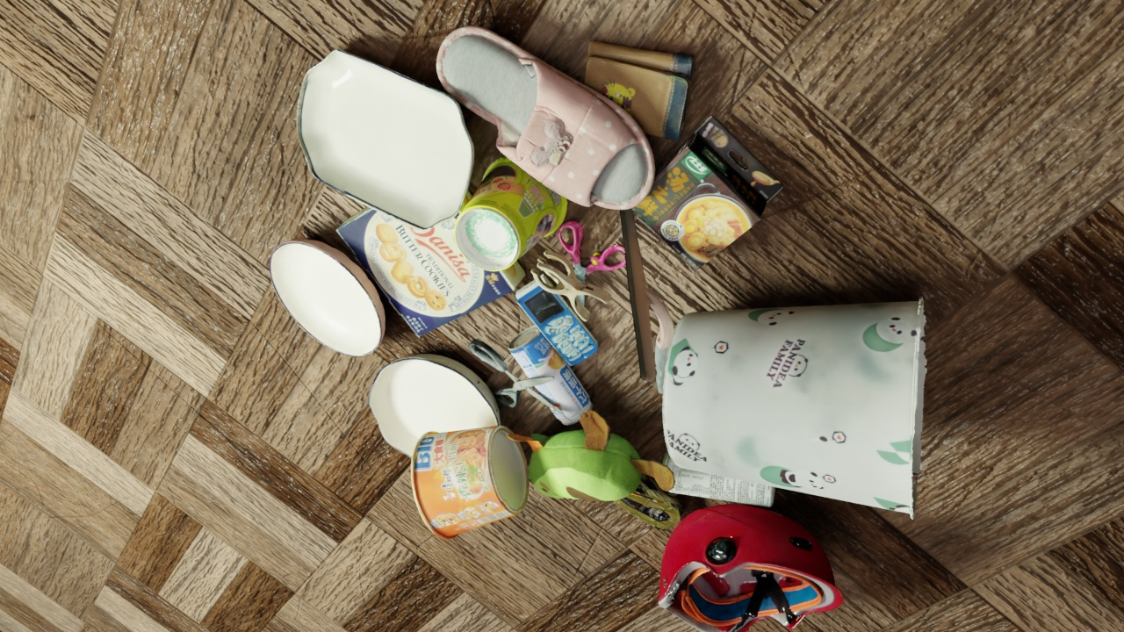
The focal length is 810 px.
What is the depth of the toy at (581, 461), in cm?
105.9
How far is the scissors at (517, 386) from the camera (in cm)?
107.6
